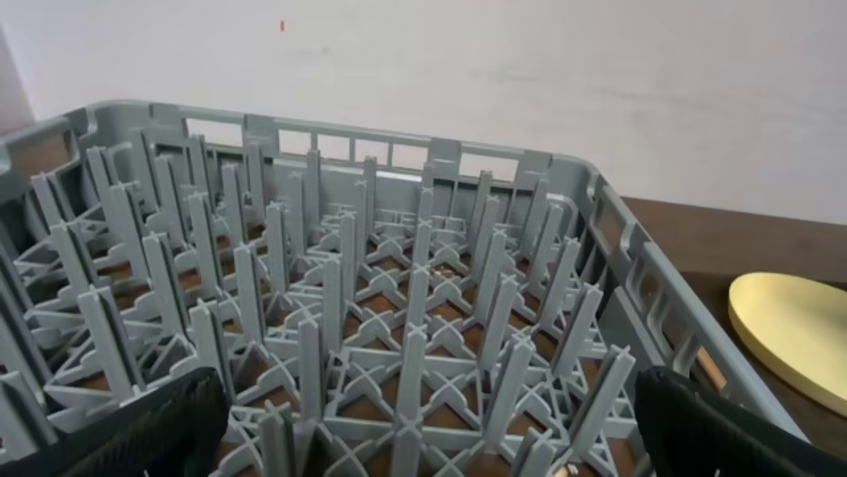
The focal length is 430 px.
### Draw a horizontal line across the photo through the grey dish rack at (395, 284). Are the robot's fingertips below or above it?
In the photo, the robot's fingertips are below the grey dish rack at (395, 284).

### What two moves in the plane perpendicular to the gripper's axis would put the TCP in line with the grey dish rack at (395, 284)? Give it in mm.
You'd move 26 millimeters left and 121 millimeters down.

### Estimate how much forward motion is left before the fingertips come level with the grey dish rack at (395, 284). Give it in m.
0.237 meters forward.

